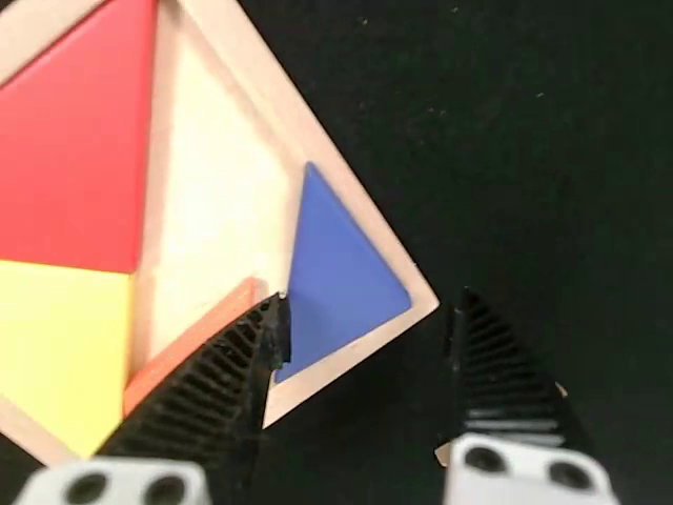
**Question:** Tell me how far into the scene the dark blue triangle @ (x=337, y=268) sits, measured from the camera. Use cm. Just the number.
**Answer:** 14.1

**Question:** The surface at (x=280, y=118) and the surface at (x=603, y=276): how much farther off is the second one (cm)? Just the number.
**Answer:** 3.5

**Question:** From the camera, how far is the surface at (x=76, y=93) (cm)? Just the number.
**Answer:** 11.3

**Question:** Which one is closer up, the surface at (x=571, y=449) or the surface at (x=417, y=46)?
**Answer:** surface at (x=571, y=449)

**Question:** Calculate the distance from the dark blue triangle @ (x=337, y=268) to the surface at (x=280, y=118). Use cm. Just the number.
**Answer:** 4.6

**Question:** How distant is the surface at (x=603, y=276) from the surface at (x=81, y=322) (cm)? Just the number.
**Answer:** 16.5

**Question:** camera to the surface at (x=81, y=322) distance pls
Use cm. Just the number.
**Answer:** 13.3

